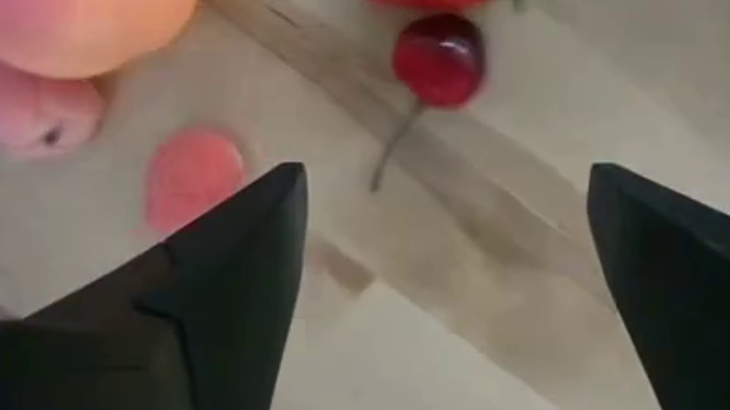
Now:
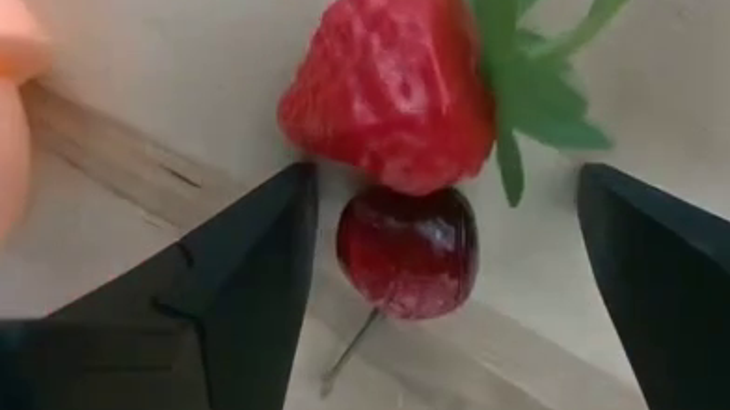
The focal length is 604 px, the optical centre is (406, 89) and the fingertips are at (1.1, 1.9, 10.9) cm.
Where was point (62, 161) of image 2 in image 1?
[204, 3]
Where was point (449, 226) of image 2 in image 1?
[466, 41]
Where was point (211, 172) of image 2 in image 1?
[305, 15]
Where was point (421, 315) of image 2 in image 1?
[446, 109]
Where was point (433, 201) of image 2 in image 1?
[456, 23]
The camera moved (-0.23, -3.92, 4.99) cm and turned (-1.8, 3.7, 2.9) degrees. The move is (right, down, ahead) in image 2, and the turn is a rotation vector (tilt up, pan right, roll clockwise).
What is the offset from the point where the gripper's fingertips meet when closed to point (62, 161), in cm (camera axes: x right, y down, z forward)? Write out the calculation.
Same point in image 1: (204, 3)
Lens distortion: small
With the camera's turn undone = (204, 3) rotated by (1.8, -3.7, -2.9) degrees = (154, -7)
Parallax in y = -7 - 161 = -168 px
Pixels from centre = -7 - 89 = -96 px
Depth = (focal length × move down - pixels from centre × move ahead) / parallax = (604 × (-3.92) - (-96) × 4.99) / (-168) = (-2367.68 - (-479.04)) / (-168) = -1888.64 / (-168) = 11.2 cm
Right of the camera = (x - centre x) × depth / focal length = (62 - 406) × 11.2 / 604 = -6.4 cm
Down from the camera = (y - centre y) × depth / focal length = (161 - 89) × 11.2 / 604 = 1.3 cm
From the fingertips = (right, down, depth) - fingertips = (-6.4, 1.3, 11.2) - (1.1, 1.9, 10.9) = (-7.5, -0.6, 0.3) cm
If I closed now, would that point be between the fingertips? no
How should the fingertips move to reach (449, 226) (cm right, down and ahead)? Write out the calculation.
Same point in image 1: (466, 41)
Lens distortion: small
With the camera's turn undone = (466, 41) rotated by (1.8, -3.7, -2.9) degrees = (424, 20)
Parallax in y = 20 - 226 = -206 px
Pixels from centre = 20 - 89 = -69 px
Depth = (focal length × move down - pixels from centre × move ahead) / parallax = (604 × (-3.92) - (-69) × 4.99) / (-206) = (-2367.68 - (-344.31)) / (-206) = -2023.37 / (-206) = 9.8 cm
Right of the camera = (x - centre x) × depth / focal length = (449 - 406) × 9.8 / 604 = 0.7 cm
Down from the camera = (y - centre y) × depth / focal length = (226 - 89) × 9.8 / 604 = 2.2 cm
From the fingertips = (right, down, depth) - fingertips = (0.7, 2.2, 9.8) - (1.1, 1.9, 10.9) = (-0.4, 0.3, -1.1) cm
If I closed now, would that point be between the fingertips? yes
